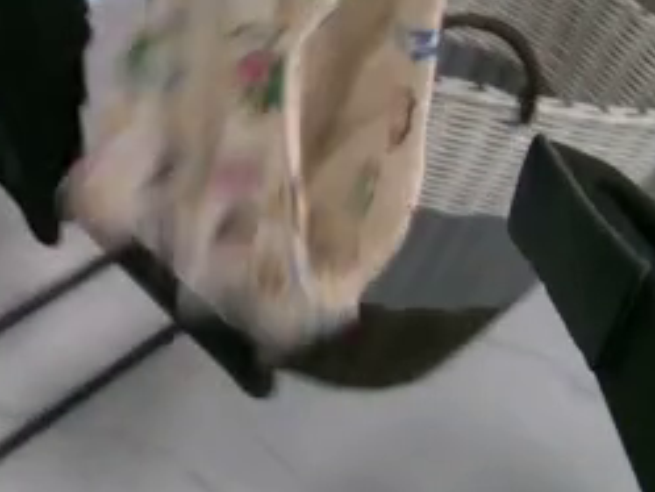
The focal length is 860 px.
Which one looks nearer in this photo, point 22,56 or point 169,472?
point 22,56

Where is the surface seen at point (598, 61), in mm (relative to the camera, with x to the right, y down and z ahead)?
(269, -192, 958)

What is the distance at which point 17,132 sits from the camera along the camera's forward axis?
25.00 inches

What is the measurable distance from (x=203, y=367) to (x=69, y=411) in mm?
174

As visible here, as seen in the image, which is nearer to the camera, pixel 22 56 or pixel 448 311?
pixel 22 56

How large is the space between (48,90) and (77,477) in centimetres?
48.1

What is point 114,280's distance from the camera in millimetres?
1102

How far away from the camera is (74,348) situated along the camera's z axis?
3.354 feet

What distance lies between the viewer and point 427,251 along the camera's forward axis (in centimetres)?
88.1

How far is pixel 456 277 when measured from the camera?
925mm

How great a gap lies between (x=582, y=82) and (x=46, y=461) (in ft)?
2.321

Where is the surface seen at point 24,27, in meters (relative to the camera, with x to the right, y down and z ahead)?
(-0.216, -0.157, 0.582)

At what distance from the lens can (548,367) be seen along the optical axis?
1163 millimetres

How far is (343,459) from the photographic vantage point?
1.017 metres

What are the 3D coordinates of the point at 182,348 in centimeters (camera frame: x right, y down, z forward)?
(-18.1, 12.8, 106.1)

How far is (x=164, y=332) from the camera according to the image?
1.068 meters

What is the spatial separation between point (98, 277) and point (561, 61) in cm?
60.4

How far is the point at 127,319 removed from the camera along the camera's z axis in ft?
3.499

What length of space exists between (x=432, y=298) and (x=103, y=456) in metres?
0.396

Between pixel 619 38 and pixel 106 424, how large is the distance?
678mm
